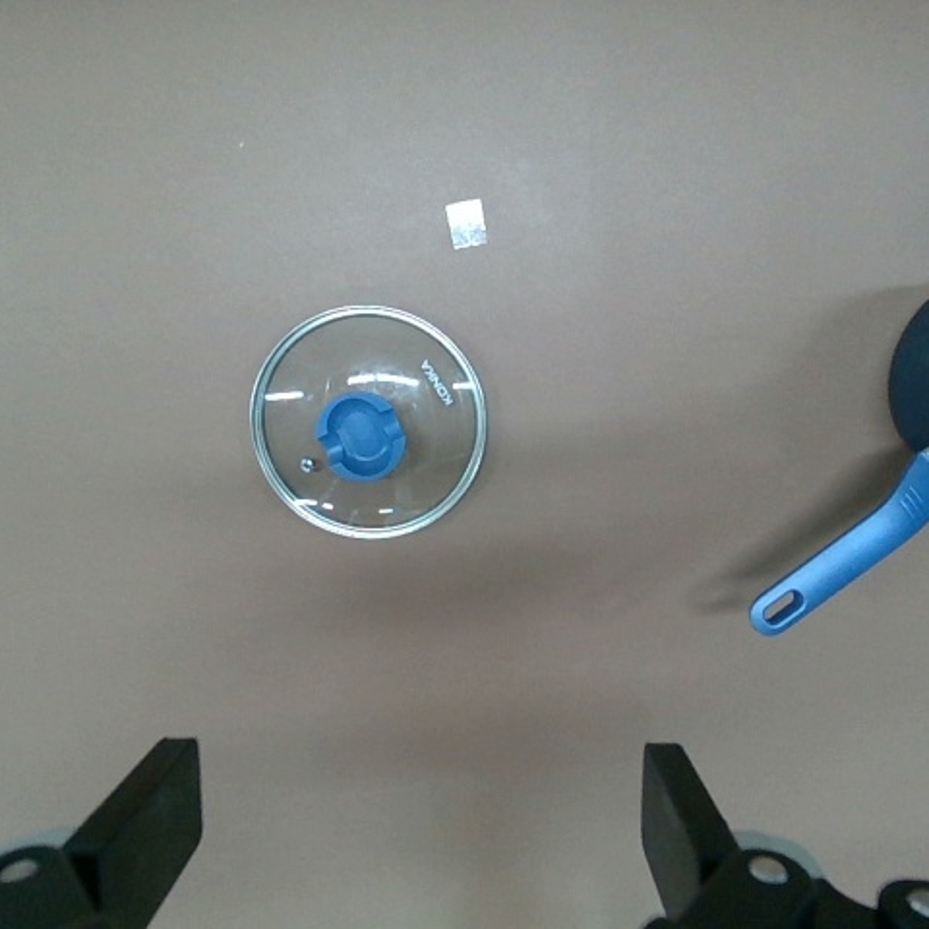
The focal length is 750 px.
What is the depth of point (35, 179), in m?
0.511
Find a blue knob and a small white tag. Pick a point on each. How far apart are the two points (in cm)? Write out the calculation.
Blue knob: at (360, 434), depth ≈ 49.7 cm
Small white tag: at (469, 231), depth ≈ 52.3 cm
Offset in the image plane ≈ 16.0 cm
Depth offset = 52.3 - 49.7 = 2.6 cm
Distance = √(offset in the image plane² + depth offset²) = √(16.0² + 2.6²) = 16.2 cm
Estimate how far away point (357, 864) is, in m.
0.628
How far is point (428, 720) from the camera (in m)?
0.601
